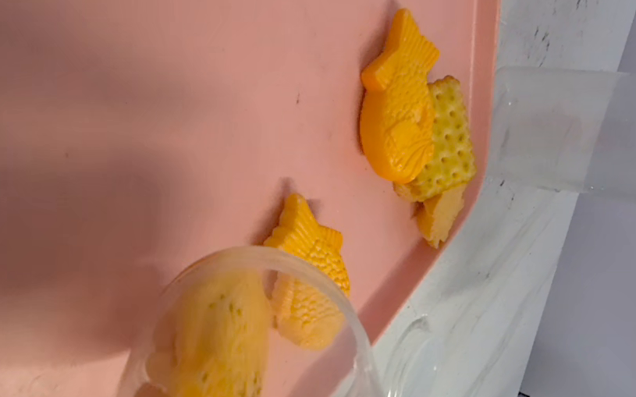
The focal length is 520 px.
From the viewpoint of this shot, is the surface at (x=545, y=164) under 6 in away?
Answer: No.
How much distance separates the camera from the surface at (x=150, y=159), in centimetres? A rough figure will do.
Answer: Around 14 cm.
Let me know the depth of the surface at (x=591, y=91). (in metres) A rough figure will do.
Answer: Around 0.32 m.
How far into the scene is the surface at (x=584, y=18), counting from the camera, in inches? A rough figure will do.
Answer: Around 20 in.
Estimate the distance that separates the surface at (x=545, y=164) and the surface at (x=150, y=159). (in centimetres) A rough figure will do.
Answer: Around 27 cm.
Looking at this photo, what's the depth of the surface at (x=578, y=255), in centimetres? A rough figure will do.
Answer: Around 77 cm.
